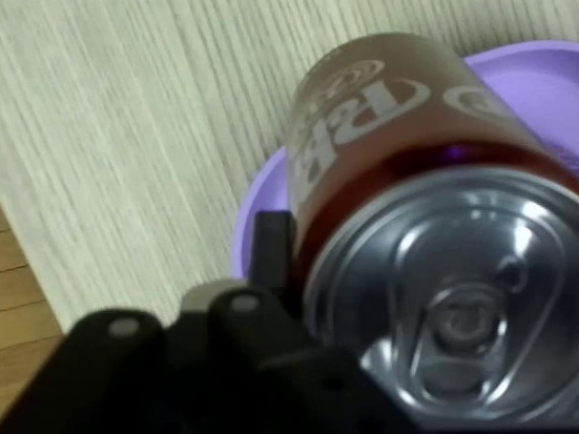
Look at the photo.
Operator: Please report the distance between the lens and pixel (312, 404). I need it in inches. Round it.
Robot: 4
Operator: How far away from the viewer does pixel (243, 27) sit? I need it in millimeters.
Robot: 305
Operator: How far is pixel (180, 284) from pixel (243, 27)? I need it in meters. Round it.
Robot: 0.11
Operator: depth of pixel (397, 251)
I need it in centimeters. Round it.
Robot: 13
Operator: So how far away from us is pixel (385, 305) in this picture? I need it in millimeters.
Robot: 133
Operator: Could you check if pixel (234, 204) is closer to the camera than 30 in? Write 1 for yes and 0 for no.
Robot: 1
